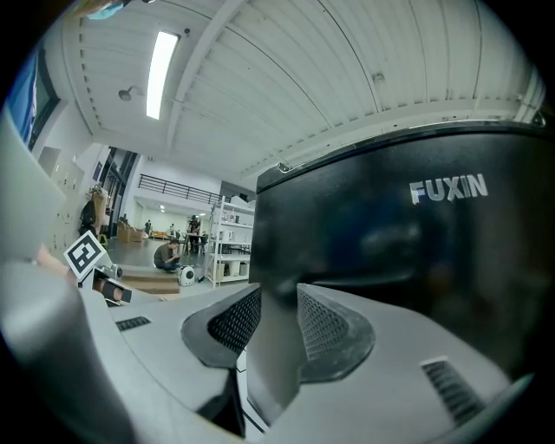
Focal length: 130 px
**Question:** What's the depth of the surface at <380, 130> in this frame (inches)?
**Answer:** 57.5 inches.

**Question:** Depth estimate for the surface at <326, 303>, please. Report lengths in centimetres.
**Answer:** 7.3 centimetres.

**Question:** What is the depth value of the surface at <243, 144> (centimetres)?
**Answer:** 228.9 centimetres.

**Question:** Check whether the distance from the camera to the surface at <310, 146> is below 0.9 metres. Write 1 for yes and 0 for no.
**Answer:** 0

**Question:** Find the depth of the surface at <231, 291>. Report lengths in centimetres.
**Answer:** 8.7 centimetres.

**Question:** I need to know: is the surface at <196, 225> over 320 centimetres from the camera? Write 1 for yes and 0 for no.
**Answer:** 1

